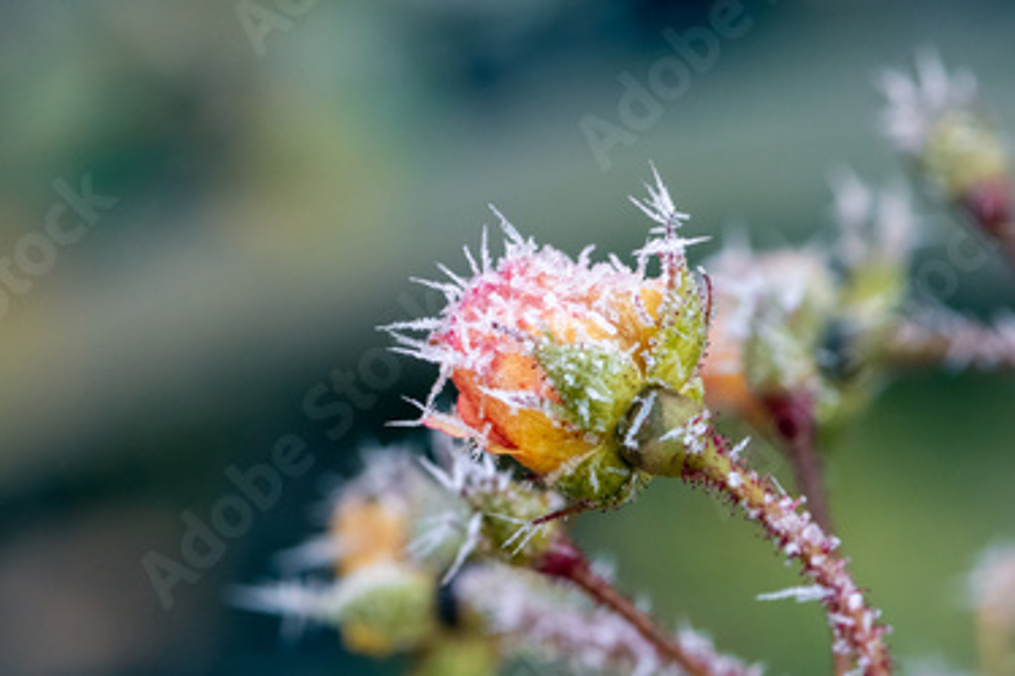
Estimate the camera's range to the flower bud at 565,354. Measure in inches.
5.6 inches
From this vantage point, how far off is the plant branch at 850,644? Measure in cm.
14.2 centimeters
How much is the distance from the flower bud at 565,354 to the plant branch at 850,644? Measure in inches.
1.1 inches
